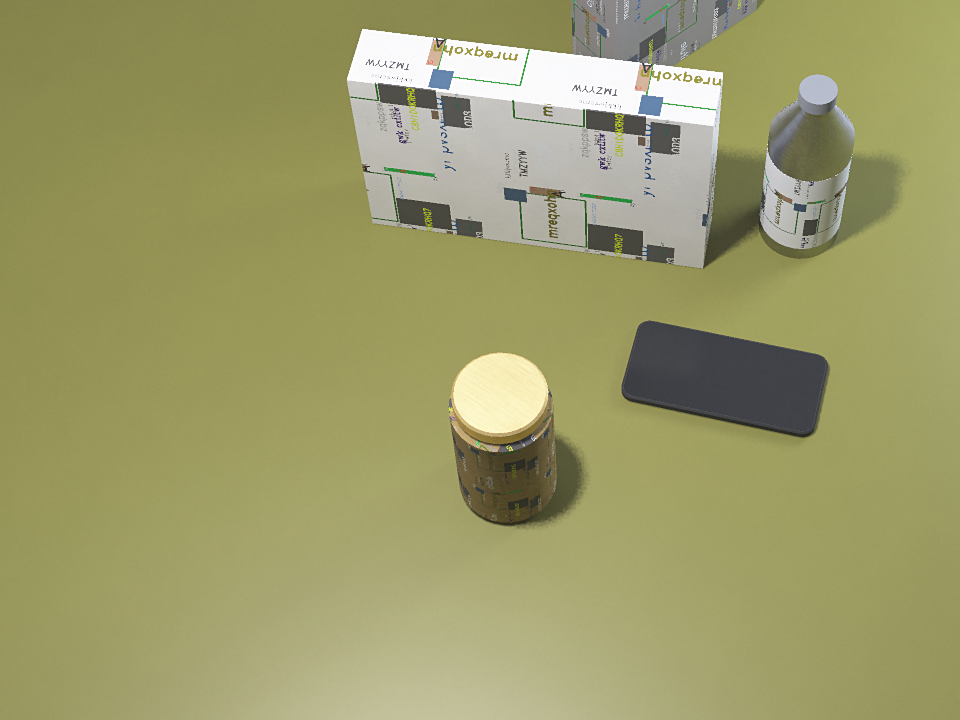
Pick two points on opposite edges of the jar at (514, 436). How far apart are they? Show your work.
Actual size ≈ 7.6 cm
Edges: (453, 440), (554, 435)
Apparent size = √((554 - 453)² + (440 - 435)²) = 101 px
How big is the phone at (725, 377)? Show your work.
Actual size ≈ 15.9 cm
Edges: (629, 357), (820, 398)
Apparent size = √((820 - 629)² + (398 - 357)²) = 195 px
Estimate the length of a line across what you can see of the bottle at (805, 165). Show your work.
Actual size ≈ 6.7 cm
Edges: (766, 159), (848, 173)
Apparent size = √((848 - 766)² + (173 - 159)²) = 83 px
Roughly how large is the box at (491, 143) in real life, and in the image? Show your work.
Actual size ≈ 29.6 cm
Edges: (355, 127), (715, 170)
Apparent size = √((715 - 355)² + (170 - 127)²) = 363 px
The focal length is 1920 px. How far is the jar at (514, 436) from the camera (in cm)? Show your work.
Depth = focal length × actual size / apparent size = 1920 × 7.6 / 101 = 144.5 cm
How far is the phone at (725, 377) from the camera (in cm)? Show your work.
Depth = focal length × actual size / apparent size = 1920 × 15.9 / 195 = 156.6 cm
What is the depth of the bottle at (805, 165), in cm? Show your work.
Depth = focal length × actual size / apparent size = 1920 × 6.7 / 83 = 155.0 cm
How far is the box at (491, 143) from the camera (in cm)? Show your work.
Depth = focal length × actual size / apparent size = 1920 × 29.6 / 363 = 156.6 cm
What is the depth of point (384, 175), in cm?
162.4
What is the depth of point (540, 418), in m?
1.420
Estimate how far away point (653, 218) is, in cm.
159.7
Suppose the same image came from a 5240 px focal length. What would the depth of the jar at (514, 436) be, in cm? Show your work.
Depth = focal length × actual size / apparent size = 5240 × 7.6 / 101 = 394.3 cm
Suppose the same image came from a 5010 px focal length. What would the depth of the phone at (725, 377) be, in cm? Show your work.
Depth = focal length × actual size / apparent size = 5010 × 15.9 / 195 = 408.5 cm
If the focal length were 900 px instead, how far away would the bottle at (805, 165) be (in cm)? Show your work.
Depth = focal length × actual size / apparent size = 900 × 6.7 / 83 = 72.7 cm
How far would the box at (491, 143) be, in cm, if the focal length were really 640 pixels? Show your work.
Depth = focal length × actual size / apparent size = 640 × 29.6 / 363 = 52.2 cm
